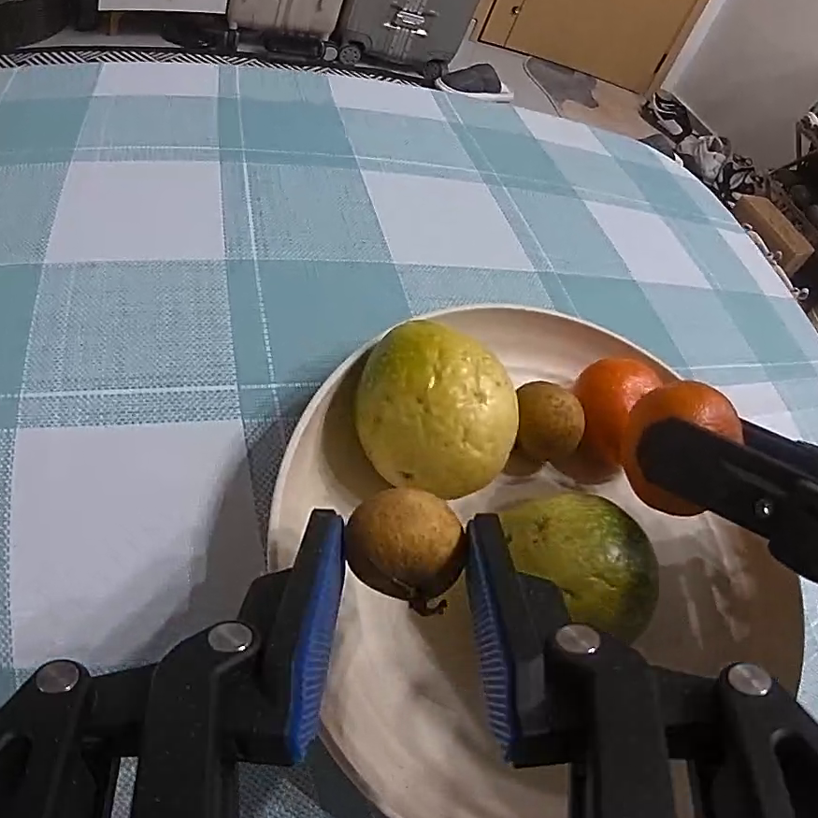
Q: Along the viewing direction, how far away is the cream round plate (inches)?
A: 5.7
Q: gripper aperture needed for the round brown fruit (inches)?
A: 1.0
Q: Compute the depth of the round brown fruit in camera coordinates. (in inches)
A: 4.5
